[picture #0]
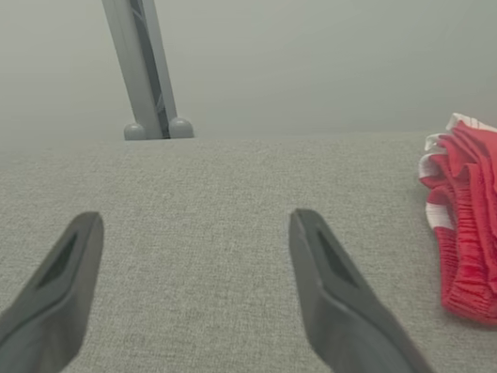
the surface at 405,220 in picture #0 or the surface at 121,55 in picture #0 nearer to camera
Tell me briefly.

The surface at 405,220 in picture #0.

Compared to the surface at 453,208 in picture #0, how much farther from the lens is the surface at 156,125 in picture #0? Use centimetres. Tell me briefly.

Estimated 46.9cm.

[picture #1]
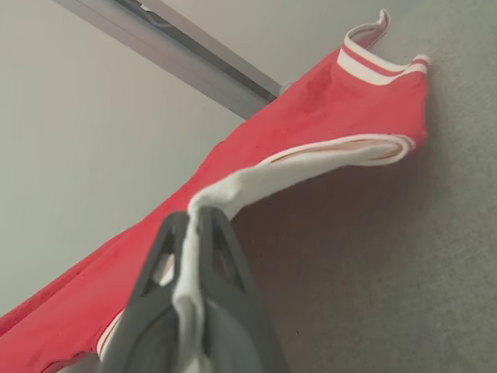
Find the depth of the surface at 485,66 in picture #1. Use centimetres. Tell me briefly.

Estimated at 21.6cm.

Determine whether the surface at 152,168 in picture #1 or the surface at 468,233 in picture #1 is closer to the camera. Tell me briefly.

Going with the surface at 468,233 in picture #1.

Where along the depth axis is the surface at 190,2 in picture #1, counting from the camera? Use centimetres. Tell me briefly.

About 53.6cm.

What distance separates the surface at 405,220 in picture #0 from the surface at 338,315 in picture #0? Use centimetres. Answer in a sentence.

I get 23.2cm.

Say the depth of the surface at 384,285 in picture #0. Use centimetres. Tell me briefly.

25.8cm, roughly.

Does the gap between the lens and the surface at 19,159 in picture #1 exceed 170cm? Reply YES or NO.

NO

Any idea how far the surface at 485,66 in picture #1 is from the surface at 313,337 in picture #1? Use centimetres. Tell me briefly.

Approximately 14.1cm.

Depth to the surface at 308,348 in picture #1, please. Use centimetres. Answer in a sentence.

That's 21.3cm.

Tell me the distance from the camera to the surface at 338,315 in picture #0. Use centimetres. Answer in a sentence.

I'd say 8.4cm.

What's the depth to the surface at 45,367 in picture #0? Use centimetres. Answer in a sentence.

The surface at 45,367 in picture #0 sits about 7.0cm away.

